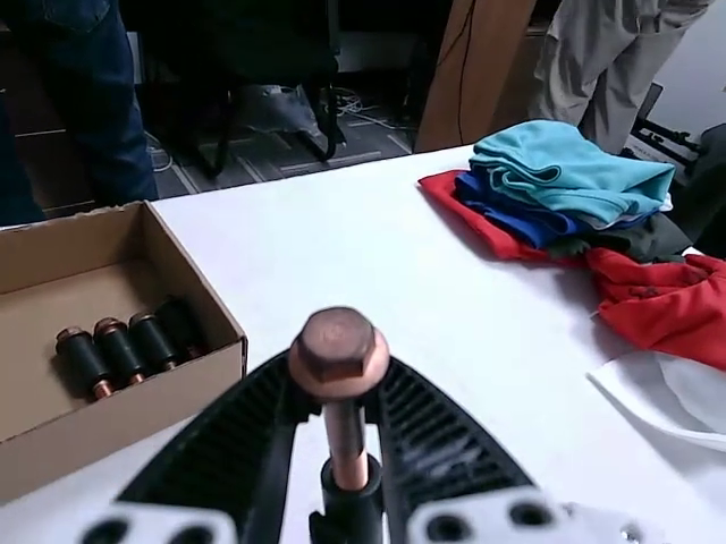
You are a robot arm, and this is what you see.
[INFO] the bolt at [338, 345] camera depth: 11 centimeters
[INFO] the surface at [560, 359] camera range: 39 centimeters
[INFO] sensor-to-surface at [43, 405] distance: 29 centimeters
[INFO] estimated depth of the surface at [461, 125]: 200 centimeters
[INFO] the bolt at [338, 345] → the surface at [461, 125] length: 202 centimeters
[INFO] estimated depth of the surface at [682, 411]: 37 centimeters
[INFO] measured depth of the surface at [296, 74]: 165 centimeters
